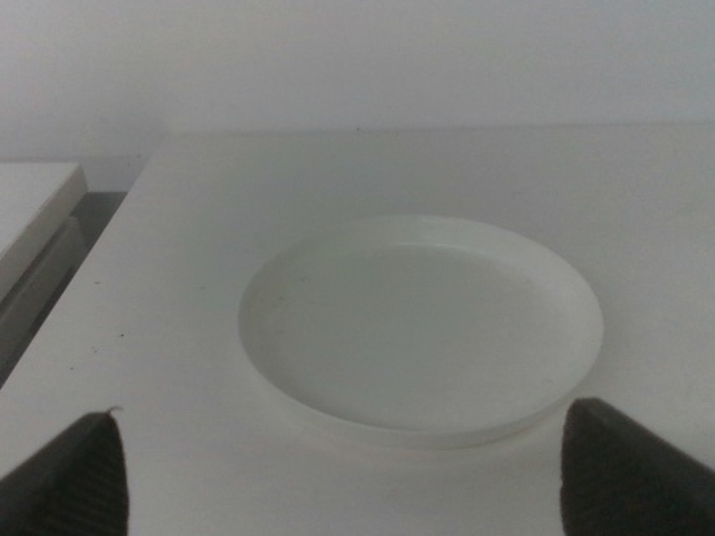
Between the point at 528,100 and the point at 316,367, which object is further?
the point at 528,100

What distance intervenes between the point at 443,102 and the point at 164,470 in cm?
39.7

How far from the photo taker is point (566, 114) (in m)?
0.603

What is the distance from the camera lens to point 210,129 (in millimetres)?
615

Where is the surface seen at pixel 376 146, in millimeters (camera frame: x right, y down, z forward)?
(15, -99, 590)

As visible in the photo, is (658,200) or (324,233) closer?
(324,233)

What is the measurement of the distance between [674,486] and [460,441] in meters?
0.227

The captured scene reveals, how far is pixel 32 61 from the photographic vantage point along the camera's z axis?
0.583 m

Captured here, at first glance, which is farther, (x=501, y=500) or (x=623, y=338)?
(x=623, y=338)

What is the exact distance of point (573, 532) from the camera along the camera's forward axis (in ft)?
0.384

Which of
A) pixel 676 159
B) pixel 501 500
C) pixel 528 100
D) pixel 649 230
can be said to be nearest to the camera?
pixel 501 500

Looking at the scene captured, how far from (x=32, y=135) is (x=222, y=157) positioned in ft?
0.591

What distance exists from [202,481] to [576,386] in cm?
17.3

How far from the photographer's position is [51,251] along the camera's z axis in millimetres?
509

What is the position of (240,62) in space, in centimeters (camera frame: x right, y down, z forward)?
(-9.5, -16.7, 58.2)

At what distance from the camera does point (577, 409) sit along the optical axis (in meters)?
0.116

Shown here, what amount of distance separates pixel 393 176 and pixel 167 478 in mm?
308

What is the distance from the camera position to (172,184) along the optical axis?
54.7 centimetres

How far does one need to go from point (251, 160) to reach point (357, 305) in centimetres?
22.0

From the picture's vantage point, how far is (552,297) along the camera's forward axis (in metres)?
0.405

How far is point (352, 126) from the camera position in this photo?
2.005 feet

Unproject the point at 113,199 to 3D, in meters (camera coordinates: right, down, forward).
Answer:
(-0.212, -0.060, 0.615)

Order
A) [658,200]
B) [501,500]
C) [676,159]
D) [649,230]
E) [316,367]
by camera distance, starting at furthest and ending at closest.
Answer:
[676,159], [658,200], [649,230], [316,367], [501,500]
